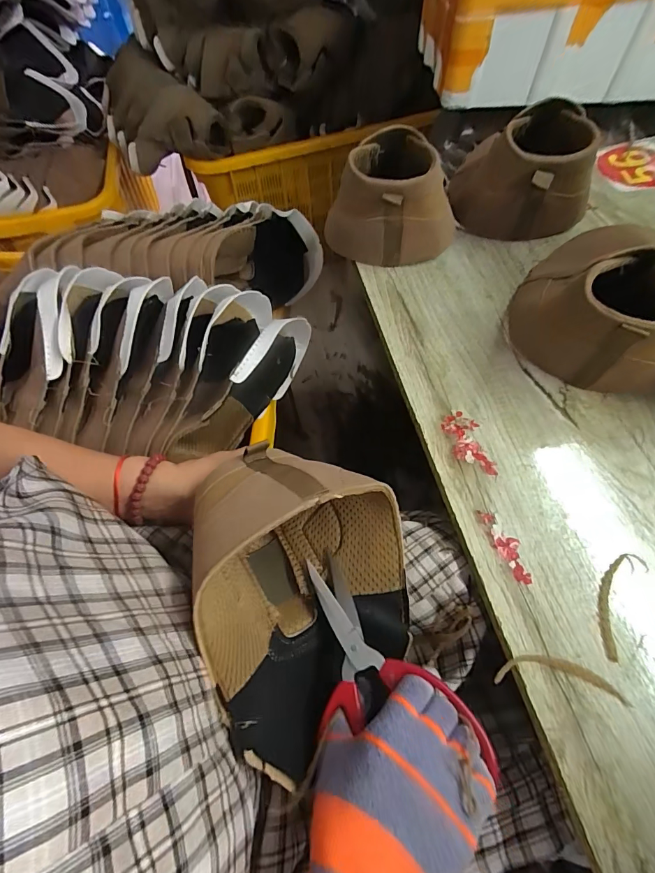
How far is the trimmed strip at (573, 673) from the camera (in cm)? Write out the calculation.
Opposite edges: (494, 680), (631, 704)
Physical size ≈ 10.2 cm
Apparent size = √((631 − 494)² + (704 − 680)²) = 139 px
Focal length ≈ 400 px
Distance from the camera = focal length × physical size ÷ apparent size = 400 × 10.2 ÷ 139 = 29.4 cm
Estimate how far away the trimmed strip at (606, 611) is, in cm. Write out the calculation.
Opposite edges: (637, 555), (606, 656)
Physical size ≈ 8.3 cm
Apparent size = √((637 − 606)² + (656 − 555)²) = 106 px
Distance from the camera = focal length × physical size ÷ apparent size = 400 × 8.3 ÷ 106 = 31.3 cm
